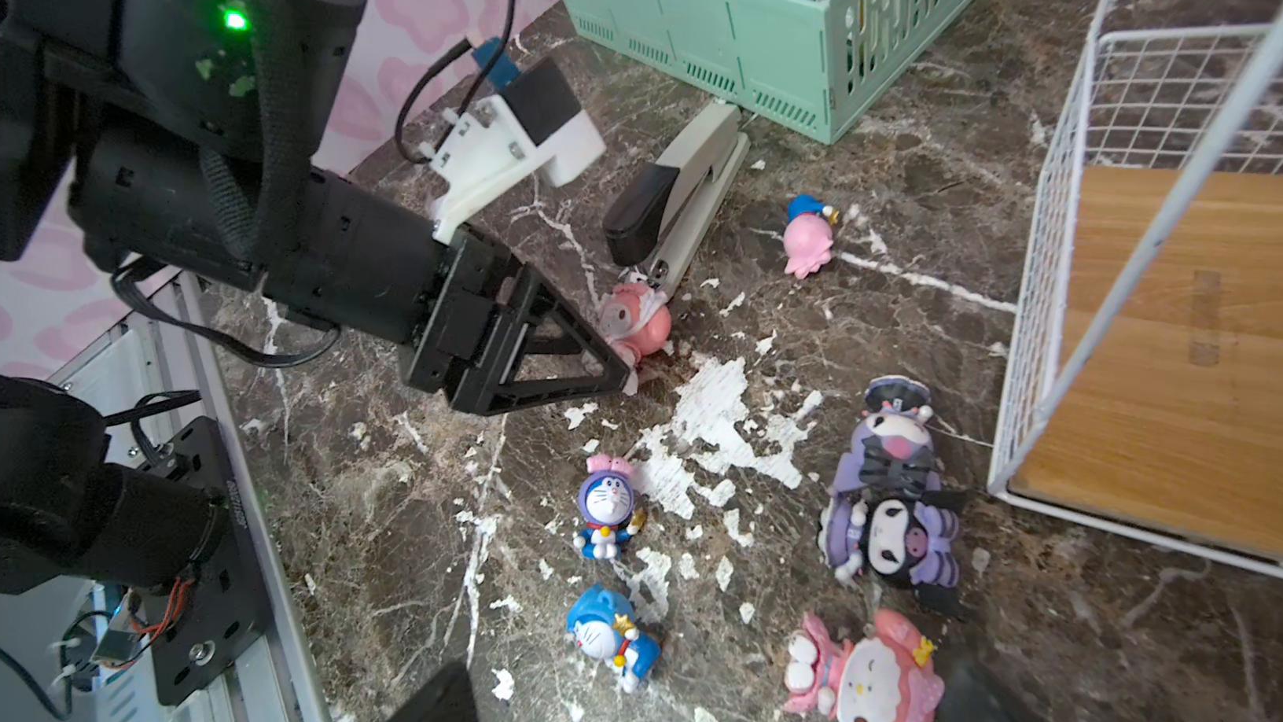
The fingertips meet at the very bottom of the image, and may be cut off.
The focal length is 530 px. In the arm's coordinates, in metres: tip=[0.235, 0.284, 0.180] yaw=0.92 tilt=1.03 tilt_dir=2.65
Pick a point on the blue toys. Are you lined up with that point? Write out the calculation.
Blue toys: pixel (607, 502)
Spot straight below the gripper: (797, 718)
Offset right in the picture ≈ -0.090 m
Offset up in the picture ≈ 0.090 m
Picture right, in the arm's axes = (cos(yaw), sin(yaw)) = (cos(0.92), sin(0.92)) = (0.606, 0.796)
Picture up, in the arm's axes = (-sin(yaw), cos(yaw)) = (-0.796, 0.606)
Move = offset right × picture right + offset up × picture up = -0.090 × (0.606, 0.796) + 0.090 × (-0.796, 0.606) = (-0.126, -0.017) m
Goal = tip + move = (0.235, 0.284) + (-0.126, -0.017) = (0.109, 0.267) m
Length of the move = √((-0.126)² + (-0.017)²) = 0.127 m
Lined up (within 0.02 m)? 0.127 ≥ 0.02, so no
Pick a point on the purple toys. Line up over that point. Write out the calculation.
Purple toys: pixel (887, 491)
Spot straight below the gripper: (797, 718)
Offset right in the picture ≈ 0.050 m
Offset up in the picture ≈ 0.085 m
Picture right, in the arm's axes = (cos(yaw), sin(yaw)) = (cos(0.92), sin(0.92)) = (0.606, 0.796)
Picture up, in the arm's axes = (-sin(yaw), cos(yaw)) = (-0.796, 0.606)
Move = offset right × picture right + offset up × picture up = 0.050 × (0.606, 0.796) + 0.085 × (-0.796, 0.606) = (-0.037, 0.091) m
Goal = tip + move = (0.235, 0.284) + (-0.037, 0.091) = (0.198, 0.375) m
Length of the move = √((-0.037)² + 0.091²) = 0.098 m
Lined up before the move (within 0.02 m)? 0.098 ≥ 0.02, so no
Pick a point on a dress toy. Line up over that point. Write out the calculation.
Dress toy: pixel (864, 695)
Spot straight below the gripper: (797, 718)
Offset right in the picture ≈ 0.028 m
Offset up in the picture ≈ 0.006 m
Picture right, in the arm's axes = (cos(yaw), sin(yaw)) = (cos(0.92), sin(0.92)) = (0.606, 0.796)
Picture up, in the arm's axes = (-sin(yaw), cos(yaw)) = (-0.796, 0.606)
Move = offset right × picture right + offset up × picture up = 0.028 × (0.606, 0.796) + 0.006 × (-0.796, 0.606) = (0.012, 0.026) m
Goal = tip + move = (0.235, 0.284) + (0.012, 0.026) = (0.247, 0.310) m
Length of the move = √(0.012² + 0.026²) = 0.029 m
Lined up before the move (within 0.02 m)? 0.029 ≥ 0.02, so no
